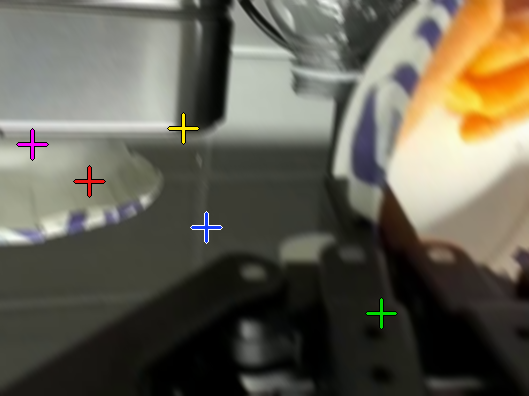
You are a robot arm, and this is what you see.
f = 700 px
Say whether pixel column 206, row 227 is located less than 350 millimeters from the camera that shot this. no
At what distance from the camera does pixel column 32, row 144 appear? roughly 284 millimeters
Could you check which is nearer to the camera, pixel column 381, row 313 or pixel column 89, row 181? pixel column 381, row 313
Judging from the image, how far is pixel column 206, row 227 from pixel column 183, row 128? roughly 325 millimeters
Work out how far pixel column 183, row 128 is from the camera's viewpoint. roughly 280 millimeters
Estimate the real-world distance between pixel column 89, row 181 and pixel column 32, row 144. roughly 28 millimeters
